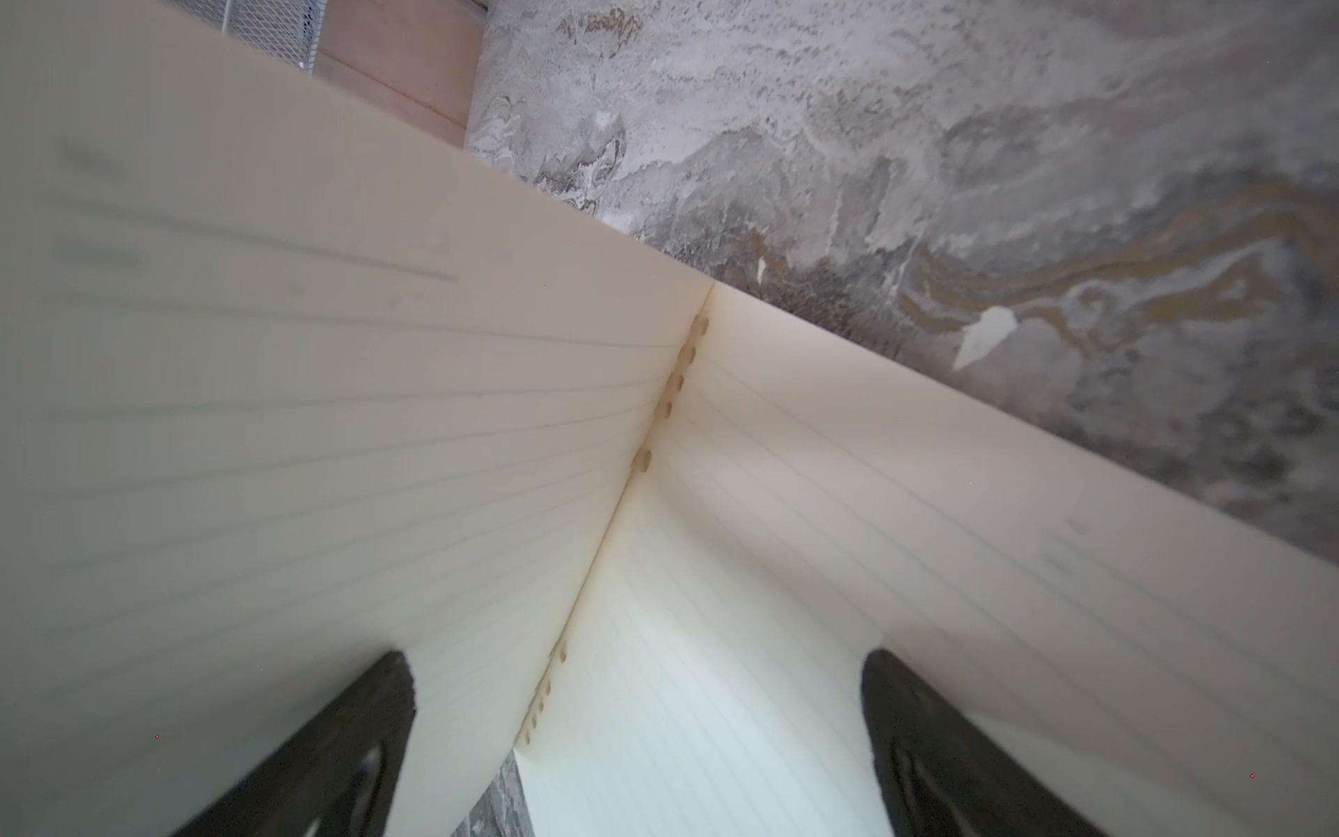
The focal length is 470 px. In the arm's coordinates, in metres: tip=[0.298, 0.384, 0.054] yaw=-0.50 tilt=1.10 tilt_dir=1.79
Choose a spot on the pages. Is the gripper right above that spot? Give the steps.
Pages: at (724, 579)
Where the gripper would land: (762, 657)
Gap right in the image ~ -0.010 m
Gap up in the image ~ 0.017 m
Image right, in the arm's axes = (cos(yaw), sin(yaw)) = (cos(-0.50), sin(-0.50)) = (0.878, -0.479)
Image up, in the arm's axes = (-sin(yaw), cos(yaw)) = (0.479, 0.878)
Move = gap right * image right + gap up * image up = -0.010 * (0.878, -0.479) + 0.017 * (0.479, 0.878) = (-0.001, 0.020) m
Target = tip + move = (0.298, 0.384) + (-0.001, 0.020) = (0.297, 0.404) m
Length of the move = sqrt((-0.001)**2 + 0.020**2) = 0.02002 m
Lined up (within 0.02 m)? 0.02002 >= 0.02, so no
